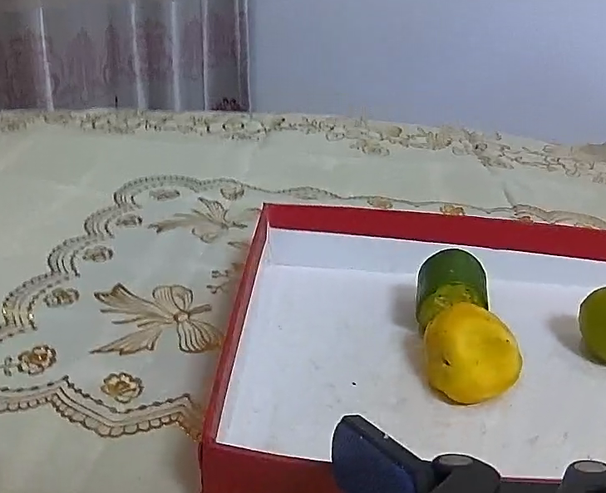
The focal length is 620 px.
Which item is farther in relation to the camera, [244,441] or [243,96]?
[243,96]

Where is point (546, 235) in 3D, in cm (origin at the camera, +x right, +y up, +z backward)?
(13.9, 0.7, -33.4)

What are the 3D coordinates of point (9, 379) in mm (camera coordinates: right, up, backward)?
(-120, -55, -233)

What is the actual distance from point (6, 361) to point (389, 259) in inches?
7.91

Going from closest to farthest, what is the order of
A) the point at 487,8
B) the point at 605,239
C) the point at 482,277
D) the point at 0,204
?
the point at 482,277
the point at 605,239
the point at 0,204
the point at 487,8

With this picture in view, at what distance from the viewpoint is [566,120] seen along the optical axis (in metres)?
1.152

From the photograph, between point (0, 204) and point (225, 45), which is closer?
point (0, 204)

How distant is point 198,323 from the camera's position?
0.934 feet

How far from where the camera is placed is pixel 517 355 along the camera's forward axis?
0.812ft

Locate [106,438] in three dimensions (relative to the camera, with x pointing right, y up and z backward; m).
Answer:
(-0.069, -0.069, -0.208)

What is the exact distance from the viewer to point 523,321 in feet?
0.983

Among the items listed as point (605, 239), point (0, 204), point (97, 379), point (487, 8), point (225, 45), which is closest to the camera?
point (97, 379)

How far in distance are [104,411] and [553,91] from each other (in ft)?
3.760

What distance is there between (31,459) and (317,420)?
10.5 centimetres

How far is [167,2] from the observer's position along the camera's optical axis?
1190 mm

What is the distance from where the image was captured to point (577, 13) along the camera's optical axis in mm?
1061

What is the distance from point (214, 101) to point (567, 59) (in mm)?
782

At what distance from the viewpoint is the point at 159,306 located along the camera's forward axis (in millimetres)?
295

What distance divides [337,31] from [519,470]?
118.3 cm

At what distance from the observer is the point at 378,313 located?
29.8cm

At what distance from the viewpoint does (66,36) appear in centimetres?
95.7

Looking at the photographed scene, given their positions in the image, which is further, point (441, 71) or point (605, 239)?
point (441, 71)

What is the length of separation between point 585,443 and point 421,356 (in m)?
0.083
